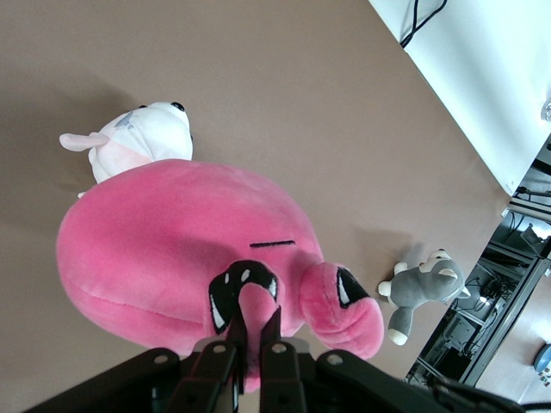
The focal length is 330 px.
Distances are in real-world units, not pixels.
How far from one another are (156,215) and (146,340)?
2.72 inches

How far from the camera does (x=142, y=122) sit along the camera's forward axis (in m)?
0.352

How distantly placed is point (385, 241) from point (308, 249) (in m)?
0.691

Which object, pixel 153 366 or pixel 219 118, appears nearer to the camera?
pixel 153 366

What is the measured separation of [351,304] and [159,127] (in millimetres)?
282

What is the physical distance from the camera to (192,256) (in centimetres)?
18.8

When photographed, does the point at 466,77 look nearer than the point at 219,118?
No

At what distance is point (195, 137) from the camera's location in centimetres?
53.1

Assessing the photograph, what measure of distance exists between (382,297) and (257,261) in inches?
32.47

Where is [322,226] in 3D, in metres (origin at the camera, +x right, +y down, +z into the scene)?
(0.096, 0.036, 0.728)

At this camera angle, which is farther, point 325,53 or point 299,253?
point 325,53

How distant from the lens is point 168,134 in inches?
14.44

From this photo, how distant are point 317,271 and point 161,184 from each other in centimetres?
10.9

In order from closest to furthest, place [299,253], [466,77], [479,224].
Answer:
[299,253], [466,77], [479,224]

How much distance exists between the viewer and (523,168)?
108.9cm

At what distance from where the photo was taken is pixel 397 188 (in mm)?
814

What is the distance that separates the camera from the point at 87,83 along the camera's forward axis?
0.437 meters

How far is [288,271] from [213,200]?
63 millimetres

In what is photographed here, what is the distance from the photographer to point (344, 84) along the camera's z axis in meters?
0.644

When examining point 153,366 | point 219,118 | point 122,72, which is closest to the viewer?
point 153,366

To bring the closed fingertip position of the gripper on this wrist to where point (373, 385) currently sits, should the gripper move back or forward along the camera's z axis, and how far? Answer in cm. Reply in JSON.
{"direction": "back", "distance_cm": 6.7}

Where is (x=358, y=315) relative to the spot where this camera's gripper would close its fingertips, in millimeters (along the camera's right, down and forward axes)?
(54, -5, 16)

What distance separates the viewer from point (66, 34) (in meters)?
0.412

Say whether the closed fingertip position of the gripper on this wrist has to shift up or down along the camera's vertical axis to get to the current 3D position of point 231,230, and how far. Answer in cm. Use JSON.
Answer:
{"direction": "up", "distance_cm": 5.0}

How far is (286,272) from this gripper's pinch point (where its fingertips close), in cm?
4.6

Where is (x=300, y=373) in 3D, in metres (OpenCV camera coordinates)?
(0.008, 0.054, 0.110)

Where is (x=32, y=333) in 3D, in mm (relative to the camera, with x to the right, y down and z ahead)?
(-369, 185, 496)
